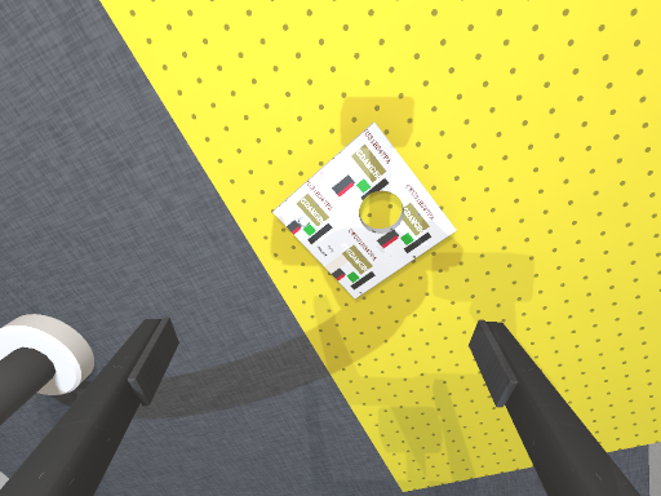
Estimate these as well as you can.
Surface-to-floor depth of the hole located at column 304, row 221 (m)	0.004
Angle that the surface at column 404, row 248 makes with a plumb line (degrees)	90
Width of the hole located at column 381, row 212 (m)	0.033
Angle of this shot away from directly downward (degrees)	24
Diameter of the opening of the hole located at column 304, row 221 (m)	0.009
